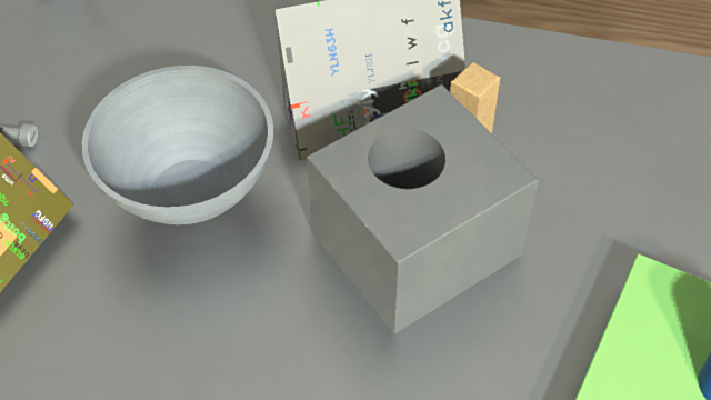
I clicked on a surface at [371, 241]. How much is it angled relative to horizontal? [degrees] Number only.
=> 89
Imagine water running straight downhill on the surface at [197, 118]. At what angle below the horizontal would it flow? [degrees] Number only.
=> 56
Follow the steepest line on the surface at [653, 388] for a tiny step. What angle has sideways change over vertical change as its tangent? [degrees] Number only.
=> 90
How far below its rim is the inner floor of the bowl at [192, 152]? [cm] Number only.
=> 4
